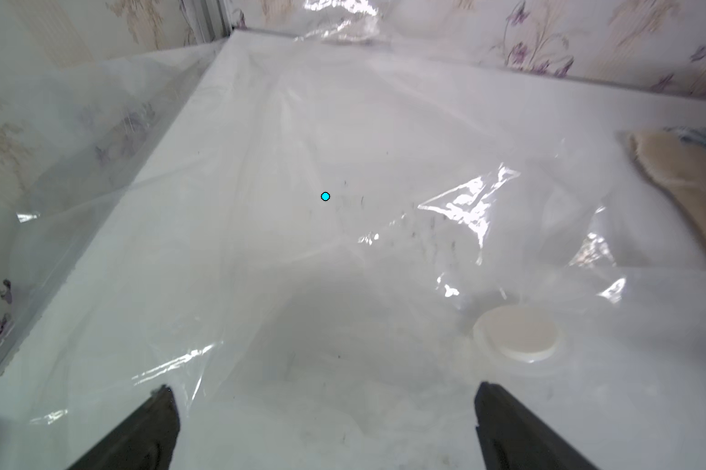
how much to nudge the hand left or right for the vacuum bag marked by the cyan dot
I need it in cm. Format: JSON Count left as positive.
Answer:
{"left_cm": 0.6}
